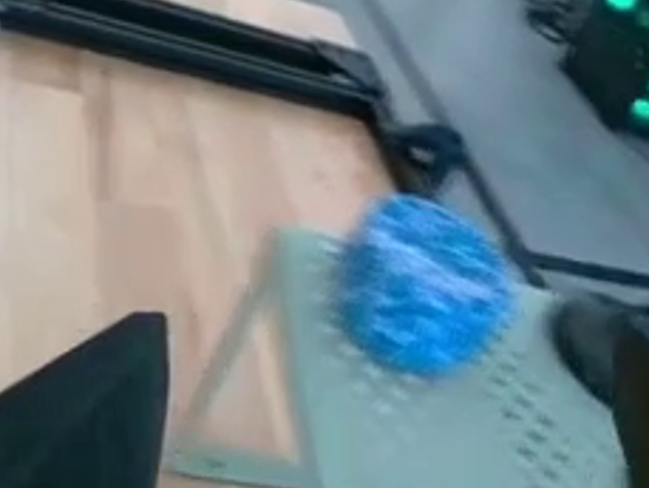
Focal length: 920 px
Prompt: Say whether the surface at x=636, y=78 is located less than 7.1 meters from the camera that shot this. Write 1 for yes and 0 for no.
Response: 1

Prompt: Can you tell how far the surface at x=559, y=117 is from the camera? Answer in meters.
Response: 3.354 meters or so.

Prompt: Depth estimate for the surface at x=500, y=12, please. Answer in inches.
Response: Approximately 155.3 inches.

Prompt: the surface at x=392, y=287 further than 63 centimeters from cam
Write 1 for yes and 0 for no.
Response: 0

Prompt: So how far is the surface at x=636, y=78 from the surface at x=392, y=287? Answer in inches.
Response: Roughly 134.4 inches.

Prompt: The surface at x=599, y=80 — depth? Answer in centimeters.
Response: It's 359.3 centimeters away.

